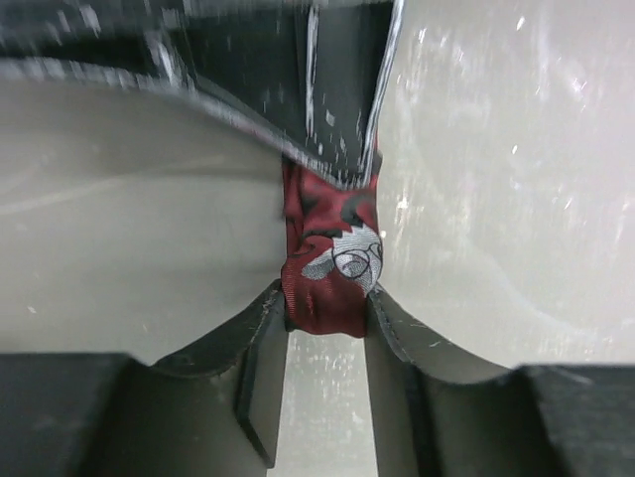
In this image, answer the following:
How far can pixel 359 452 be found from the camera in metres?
0.199

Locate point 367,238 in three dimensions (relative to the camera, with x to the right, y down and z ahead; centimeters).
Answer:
(1.6, 0.0, 13.8)

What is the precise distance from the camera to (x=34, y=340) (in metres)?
0.174

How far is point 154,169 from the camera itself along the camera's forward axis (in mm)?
167

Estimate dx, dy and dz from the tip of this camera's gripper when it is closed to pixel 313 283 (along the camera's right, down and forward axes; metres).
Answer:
(-0.004, -0.004, -0.015)

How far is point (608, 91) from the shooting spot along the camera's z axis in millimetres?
179

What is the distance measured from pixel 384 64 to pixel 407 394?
9.8 centimetres

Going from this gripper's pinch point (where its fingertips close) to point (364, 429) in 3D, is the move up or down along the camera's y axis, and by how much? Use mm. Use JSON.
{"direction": "down", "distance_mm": 78}

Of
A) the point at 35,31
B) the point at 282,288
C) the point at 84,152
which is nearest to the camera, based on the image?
the point at 35,31

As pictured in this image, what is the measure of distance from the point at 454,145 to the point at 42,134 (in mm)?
179

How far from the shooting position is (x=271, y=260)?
0.178m

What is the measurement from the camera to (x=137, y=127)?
163 millimetres

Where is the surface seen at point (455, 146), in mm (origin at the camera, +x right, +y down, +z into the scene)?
(61, -42, 177)

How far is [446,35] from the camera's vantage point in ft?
0.552

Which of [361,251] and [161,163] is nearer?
[361,251]

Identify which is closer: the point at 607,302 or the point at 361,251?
the point at 361,251

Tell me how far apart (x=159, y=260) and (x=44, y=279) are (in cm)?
5.1

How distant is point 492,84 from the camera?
174 mm

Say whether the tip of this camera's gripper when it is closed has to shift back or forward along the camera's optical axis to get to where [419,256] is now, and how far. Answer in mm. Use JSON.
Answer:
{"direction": "forward", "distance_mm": 35}

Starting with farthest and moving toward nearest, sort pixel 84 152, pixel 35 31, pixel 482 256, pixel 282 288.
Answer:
pixel 482 256 → pixel 84 152 → pixel 282 288 → pixel 35 31

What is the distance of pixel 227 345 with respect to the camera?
0.278 ft

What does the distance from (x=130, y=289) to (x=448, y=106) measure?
165mm

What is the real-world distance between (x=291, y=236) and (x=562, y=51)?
148mm

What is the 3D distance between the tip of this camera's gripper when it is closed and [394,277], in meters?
0.048

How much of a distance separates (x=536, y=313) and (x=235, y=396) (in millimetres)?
175

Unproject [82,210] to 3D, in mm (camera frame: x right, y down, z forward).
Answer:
(-104, -13, 167)

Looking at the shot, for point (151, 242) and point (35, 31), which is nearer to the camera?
point (35, 31)
